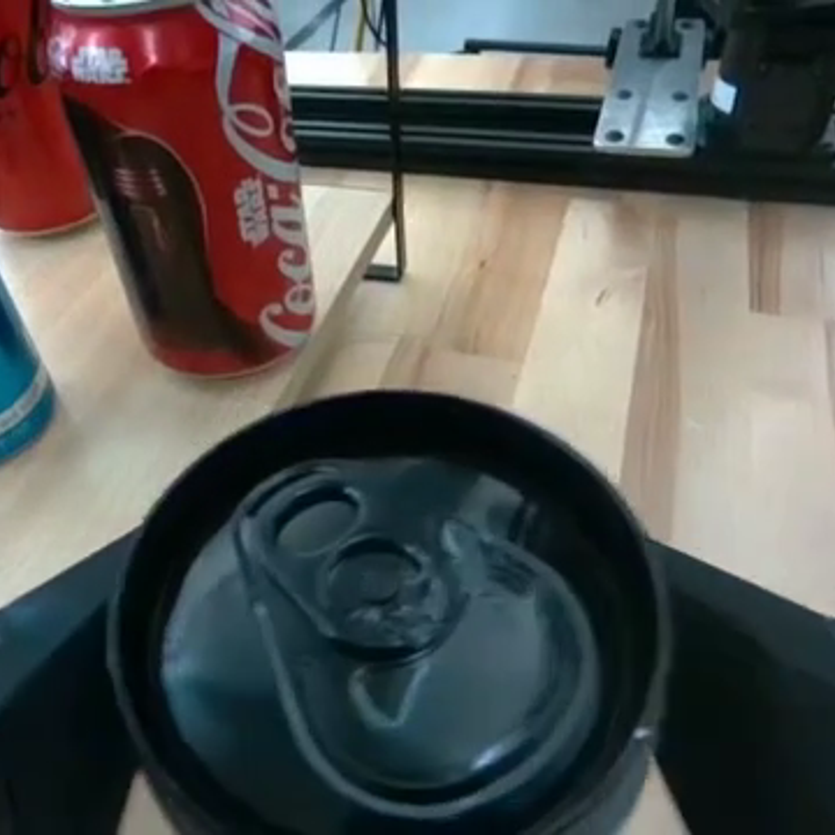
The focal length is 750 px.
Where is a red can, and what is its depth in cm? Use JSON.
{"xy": [168, 66], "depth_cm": 18.7}
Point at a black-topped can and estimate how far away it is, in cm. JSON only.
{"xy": [390, 639], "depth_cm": 7.8}
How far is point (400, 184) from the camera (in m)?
0.34
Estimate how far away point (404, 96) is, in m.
0.48
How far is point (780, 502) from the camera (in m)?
0.26
